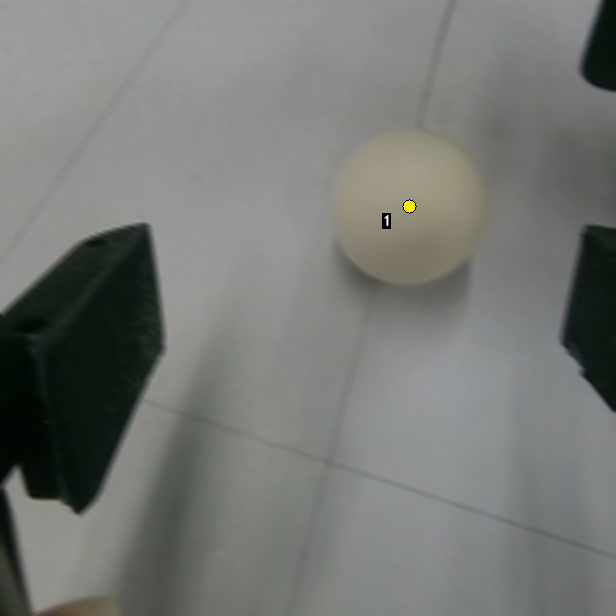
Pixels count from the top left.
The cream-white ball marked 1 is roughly 3.7 cm across.
